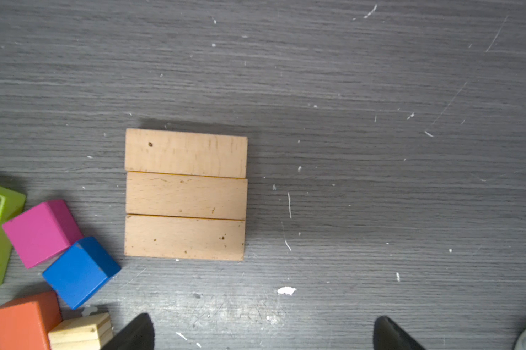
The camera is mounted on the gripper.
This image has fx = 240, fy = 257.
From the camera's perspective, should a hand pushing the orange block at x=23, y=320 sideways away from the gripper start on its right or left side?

right

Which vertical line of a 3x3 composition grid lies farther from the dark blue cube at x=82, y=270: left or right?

right

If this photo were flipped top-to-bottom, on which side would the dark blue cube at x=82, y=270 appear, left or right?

left

